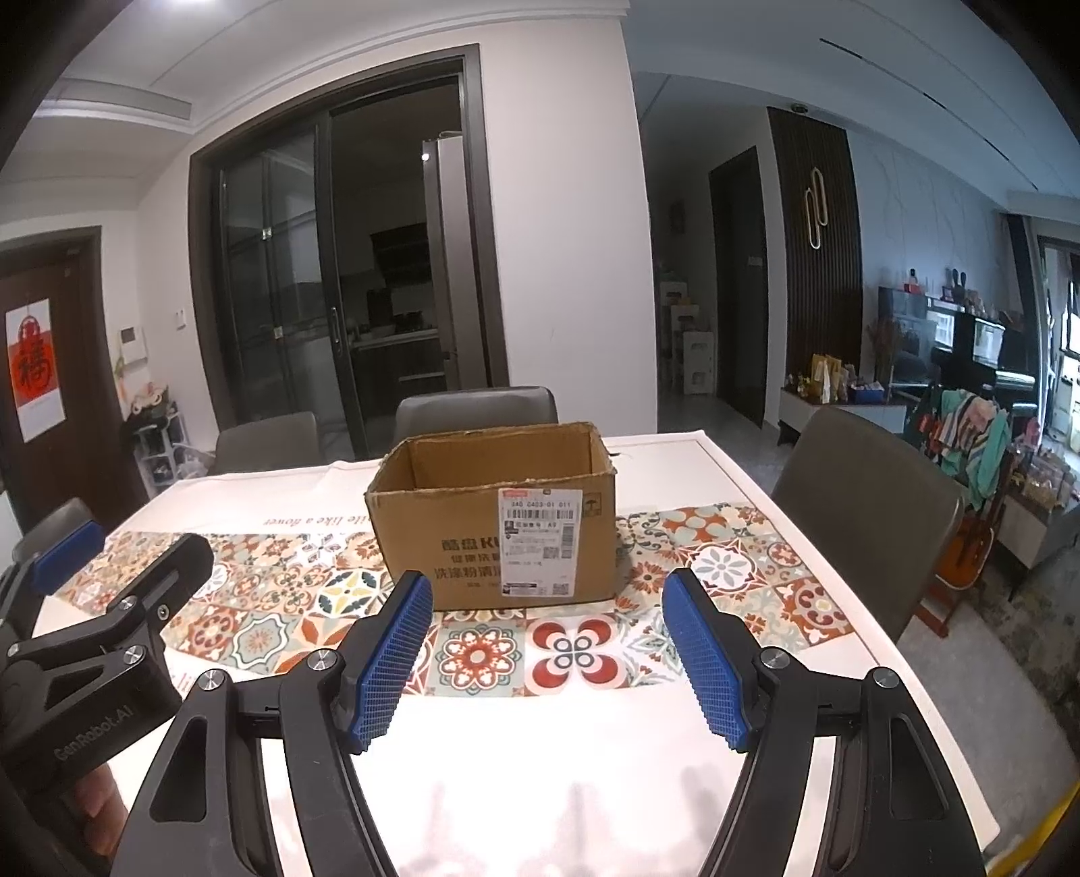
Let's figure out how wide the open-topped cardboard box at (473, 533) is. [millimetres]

228 millimetres

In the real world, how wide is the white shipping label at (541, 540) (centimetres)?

7.4 centimetres

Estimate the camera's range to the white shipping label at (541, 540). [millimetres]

380 millimetres

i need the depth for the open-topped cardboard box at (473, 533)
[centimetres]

37.4 centimetres

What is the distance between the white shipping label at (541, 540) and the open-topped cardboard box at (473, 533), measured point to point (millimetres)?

62 millimetres

